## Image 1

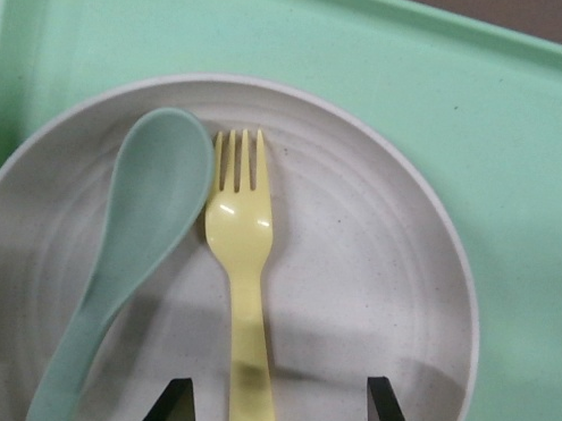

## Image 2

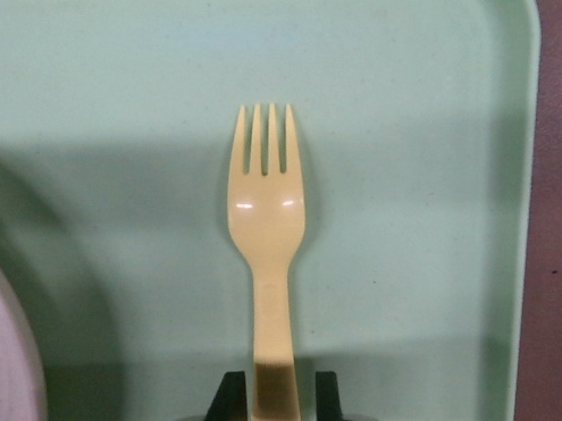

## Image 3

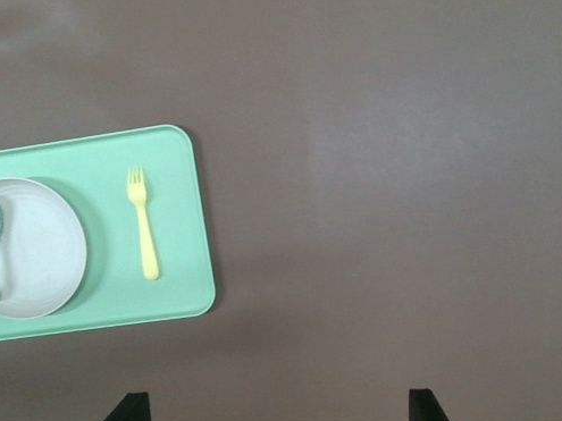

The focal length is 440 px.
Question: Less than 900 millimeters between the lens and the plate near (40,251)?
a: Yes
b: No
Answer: a

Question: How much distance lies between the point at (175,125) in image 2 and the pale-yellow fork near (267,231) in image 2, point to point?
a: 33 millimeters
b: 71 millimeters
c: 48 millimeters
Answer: c

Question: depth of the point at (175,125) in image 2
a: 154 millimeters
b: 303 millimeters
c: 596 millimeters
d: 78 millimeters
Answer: a

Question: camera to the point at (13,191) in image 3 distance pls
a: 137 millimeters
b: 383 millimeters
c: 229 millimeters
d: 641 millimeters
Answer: d

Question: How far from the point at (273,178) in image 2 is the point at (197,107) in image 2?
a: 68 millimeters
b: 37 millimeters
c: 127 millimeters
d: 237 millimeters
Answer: b

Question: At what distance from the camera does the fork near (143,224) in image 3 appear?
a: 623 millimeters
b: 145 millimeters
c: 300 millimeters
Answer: a

